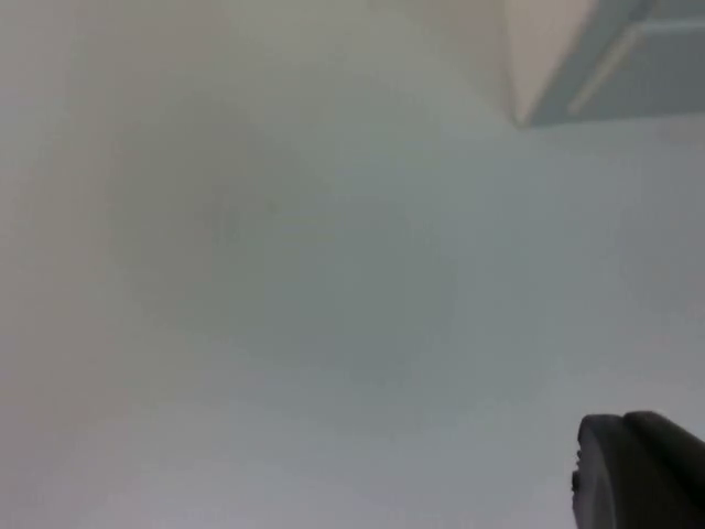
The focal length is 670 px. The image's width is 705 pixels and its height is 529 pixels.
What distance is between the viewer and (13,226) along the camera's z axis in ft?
1.024

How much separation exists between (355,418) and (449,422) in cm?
4.2

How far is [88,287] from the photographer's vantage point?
308 millimetres

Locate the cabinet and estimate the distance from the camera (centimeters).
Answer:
(616,67), 24.4 centimeters

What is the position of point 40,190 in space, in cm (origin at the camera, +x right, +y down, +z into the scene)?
(-14.6, -4.0, 31.4)

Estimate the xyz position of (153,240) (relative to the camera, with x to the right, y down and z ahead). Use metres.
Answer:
(-0.093, -0.016, 0.310)

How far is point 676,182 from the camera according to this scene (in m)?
0.306

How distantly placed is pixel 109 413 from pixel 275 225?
4.38 inches

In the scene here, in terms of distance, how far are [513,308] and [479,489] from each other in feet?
0.264

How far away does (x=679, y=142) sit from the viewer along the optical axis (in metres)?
0.306

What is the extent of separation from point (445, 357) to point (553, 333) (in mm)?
49

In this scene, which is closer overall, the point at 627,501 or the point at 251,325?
the point at 627,501

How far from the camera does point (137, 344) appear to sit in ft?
0.999

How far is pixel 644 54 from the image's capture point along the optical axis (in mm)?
233

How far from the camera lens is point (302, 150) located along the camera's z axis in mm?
313

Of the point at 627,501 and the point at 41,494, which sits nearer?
the point at 627,501

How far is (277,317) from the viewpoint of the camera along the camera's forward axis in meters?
0.304

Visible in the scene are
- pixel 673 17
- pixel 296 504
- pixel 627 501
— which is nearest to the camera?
pixel 627 501
